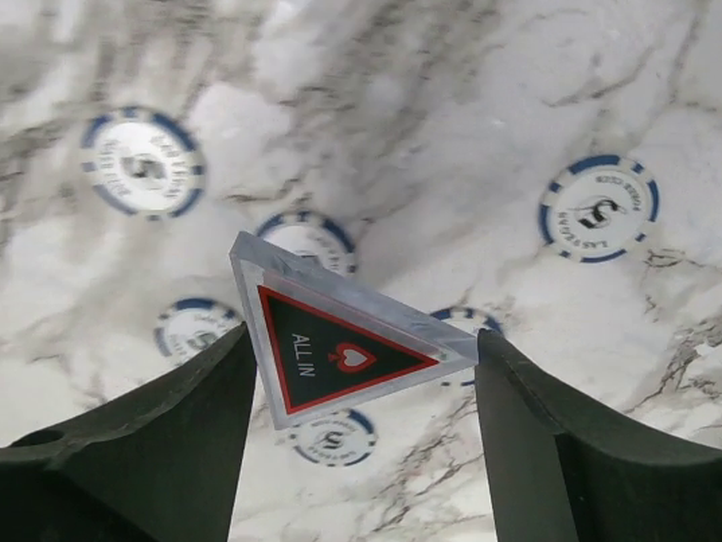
Looking through the camera, the dark red triangle at pixel 340,350 is about 14.5 cm away.
The span of the whitish round chips at pixel 600,207 from edge to edge is 4.1 cm.
